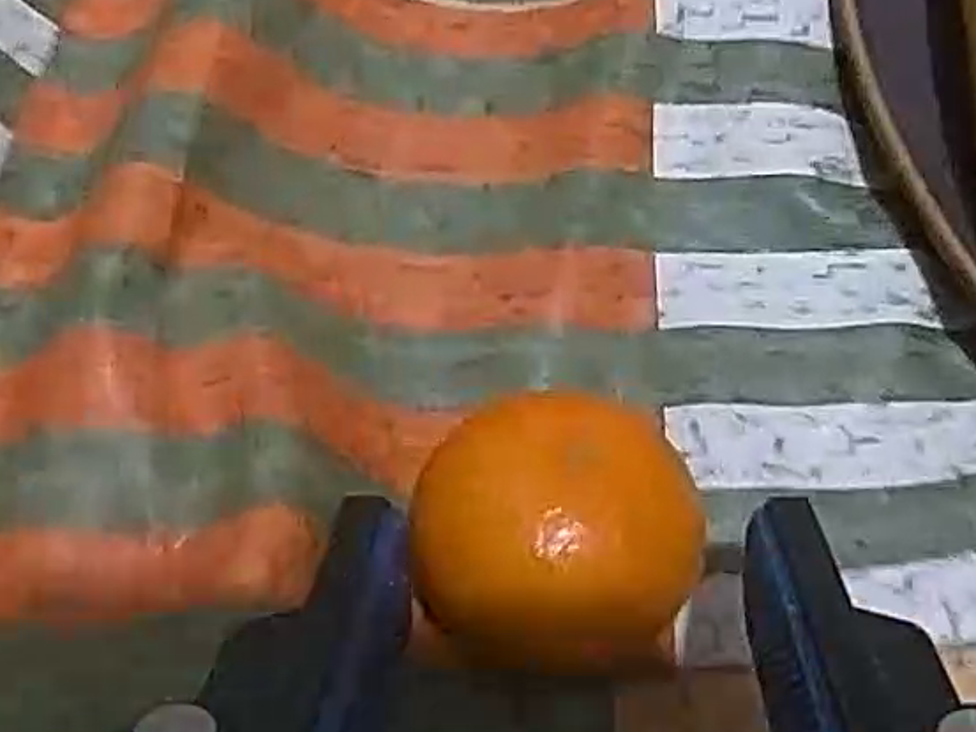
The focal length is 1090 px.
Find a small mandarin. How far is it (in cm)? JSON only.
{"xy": [558, 533], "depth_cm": 11.6}
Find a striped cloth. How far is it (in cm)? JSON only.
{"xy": [55, 106], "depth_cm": 15.1}
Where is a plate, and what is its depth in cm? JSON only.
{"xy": [893, 71], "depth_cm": 16.8}
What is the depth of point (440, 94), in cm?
17.1
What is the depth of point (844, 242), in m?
0.163
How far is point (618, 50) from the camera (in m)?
0.173
